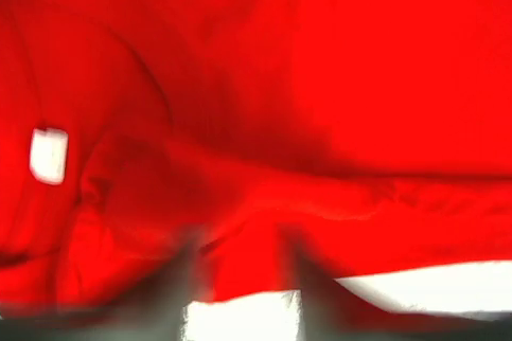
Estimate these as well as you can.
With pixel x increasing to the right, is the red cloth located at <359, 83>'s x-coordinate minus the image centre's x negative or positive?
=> positive
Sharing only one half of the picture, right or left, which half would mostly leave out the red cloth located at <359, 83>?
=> left
